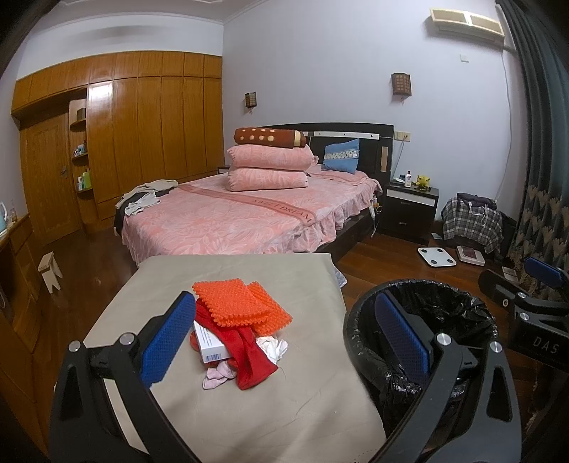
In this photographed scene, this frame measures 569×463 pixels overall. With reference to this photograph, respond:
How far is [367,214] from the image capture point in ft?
5.656

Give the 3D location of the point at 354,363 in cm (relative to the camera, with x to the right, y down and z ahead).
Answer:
(11.1, 21.0, 30.0)

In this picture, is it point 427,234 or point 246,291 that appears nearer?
point 246,291

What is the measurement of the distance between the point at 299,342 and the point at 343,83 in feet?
8.451

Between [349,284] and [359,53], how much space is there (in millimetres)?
2380

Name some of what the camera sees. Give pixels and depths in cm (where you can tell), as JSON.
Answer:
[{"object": "black-lined trash bin", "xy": [455, 308], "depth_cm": 38.7}, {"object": "dark nightstand", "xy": [409, 210], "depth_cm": 169.0}, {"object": "pink scrap", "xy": [219, 376], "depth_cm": 26.8}, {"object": "grey table", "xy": [227, 274]}, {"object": "pink bed", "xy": [231, 221], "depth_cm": 105.0}, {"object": "small stool", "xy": [50, 271]}]

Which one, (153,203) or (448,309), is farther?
(153,203)

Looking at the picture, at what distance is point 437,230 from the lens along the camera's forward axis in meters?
1.819

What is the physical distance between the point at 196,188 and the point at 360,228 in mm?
1438

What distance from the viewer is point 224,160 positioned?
3682mm

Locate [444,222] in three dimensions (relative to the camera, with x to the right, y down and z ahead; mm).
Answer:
(1436, -110, 1614)

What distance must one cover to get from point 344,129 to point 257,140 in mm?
1178

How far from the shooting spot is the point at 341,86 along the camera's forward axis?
2012 millimetres

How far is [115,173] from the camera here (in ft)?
7.360

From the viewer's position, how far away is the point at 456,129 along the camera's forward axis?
1423 millimetres

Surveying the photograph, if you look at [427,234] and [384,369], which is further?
[427,234]

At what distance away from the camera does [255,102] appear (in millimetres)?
2831

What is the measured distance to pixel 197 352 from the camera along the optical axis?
0.327 m
